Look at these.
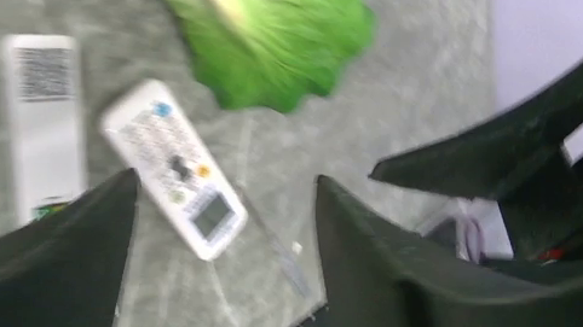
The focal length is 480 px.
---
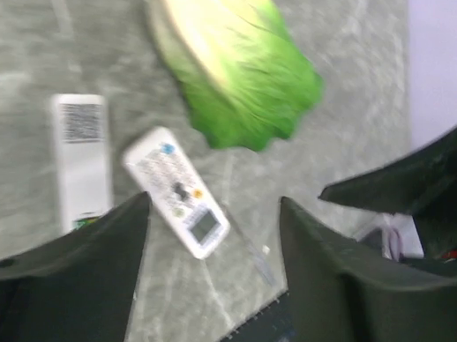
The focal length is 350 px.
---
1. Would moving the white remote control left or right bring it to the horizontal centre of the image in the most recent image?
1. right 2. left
1
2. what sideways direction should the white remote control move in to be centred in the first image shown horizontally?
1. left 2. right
2
